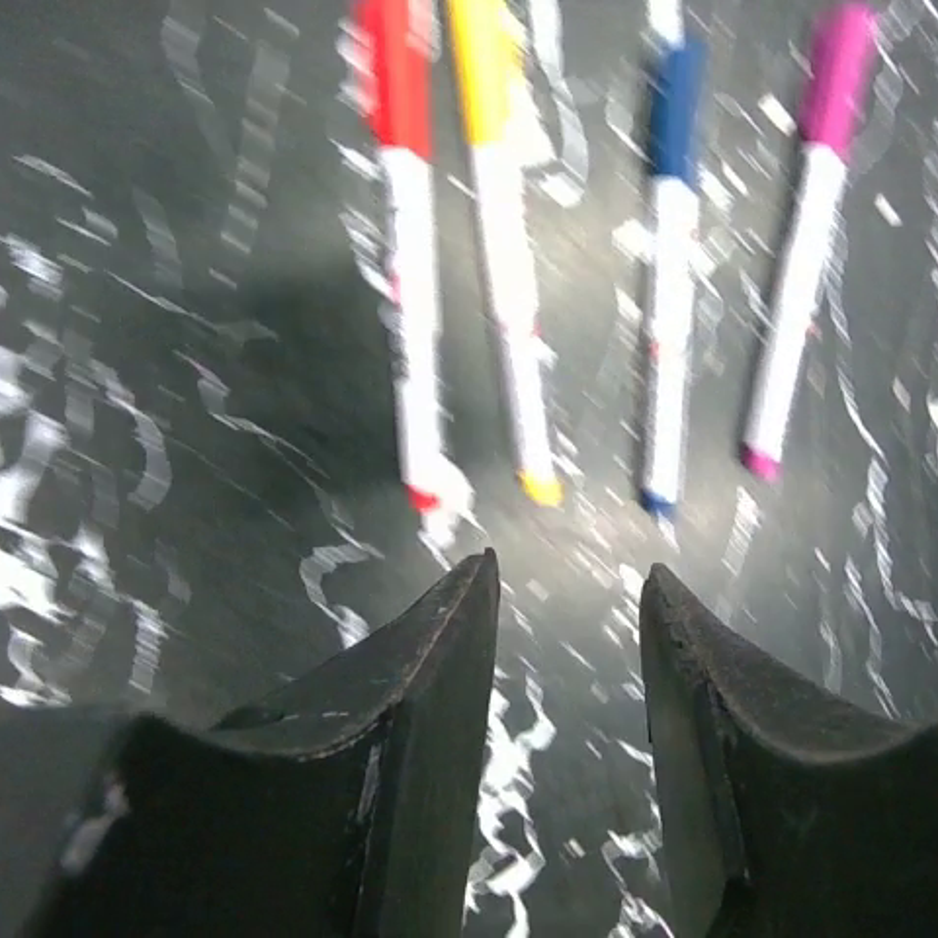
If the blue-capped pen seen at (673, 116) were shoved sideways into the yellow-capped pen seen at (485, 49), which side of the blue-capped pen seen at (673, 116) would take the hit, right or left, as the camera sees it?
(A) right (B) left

(B) left

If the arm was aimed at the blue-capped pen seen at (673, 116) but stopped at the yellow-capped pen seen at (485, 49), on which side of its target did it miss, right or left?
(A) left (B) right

(A) left

